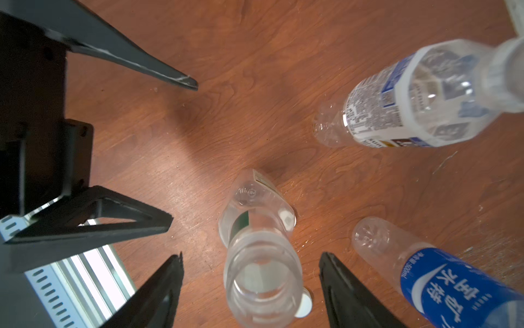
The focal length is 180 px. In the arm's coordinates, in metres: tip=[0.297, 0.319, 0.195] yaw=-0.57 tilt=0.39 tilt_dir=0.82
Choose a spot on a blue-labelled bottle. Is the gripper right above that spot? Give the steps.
Blue-labelled bottle: at (443, 283)
Going straight down, the gripper lands at: (245, 185)
Offset right in the image ≈ 0.175 m
Offset up in the image ≈ -0.056 m
Image right, in the arm's axes = (cos(yaw), sin(yaw)) = (cos(-0.57), sin(-0.57)) = (0.842, -0.540)
Image up, in the arm's axes = (-sin(yaw), cos(yaw)) = (0.540, 0.842)
Move = offset right * image right + offset up * image up = 0.175 * (0.842, -0.540) + (-0.056) * (0.540, 0.842) = (0.117, -0.142) m
New position = tip + move = (0.297, 0.319) + (0.117, -0.142) = (0.414, 0.177) m
Length of the move = sqrt(0.117^2 + (-0.142)^2) = 0.184 m
Lined up (within 0.02 m)? 0.184 >= 0.02, so no
